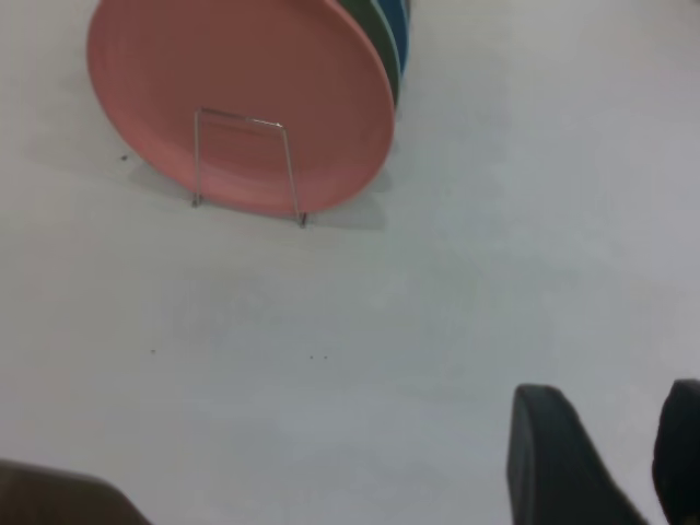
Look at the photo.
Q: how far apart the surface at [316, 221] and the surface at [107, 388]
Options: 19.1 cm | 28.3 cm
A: 19.1 cm
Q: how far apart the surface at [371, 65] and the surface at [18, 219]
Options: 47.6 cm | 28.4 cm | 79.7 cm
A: 28.4 cm
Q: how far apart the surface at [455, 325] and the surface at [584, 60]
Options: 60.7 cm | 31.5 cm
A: 31.5 cm
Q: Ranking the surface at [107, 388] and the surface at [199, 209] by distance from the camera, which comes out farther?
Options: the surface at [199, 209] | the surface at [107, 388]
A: the surface at [199, 209]
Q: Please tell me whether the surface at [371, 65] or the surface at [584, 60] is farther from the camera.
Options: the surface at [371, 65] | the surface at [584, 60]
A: the surface at [584, 60]
